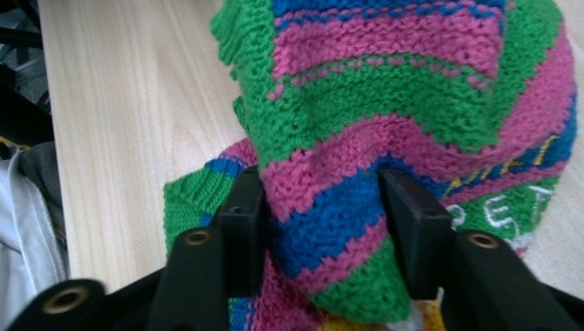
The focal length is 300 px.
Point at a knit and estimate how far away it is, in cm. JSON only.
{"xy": [384, 138], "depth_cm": 8.9}
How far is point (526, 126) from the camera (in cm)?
8.1
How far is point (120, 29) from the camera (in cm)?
17.1
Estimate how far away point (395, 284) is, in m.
0.074
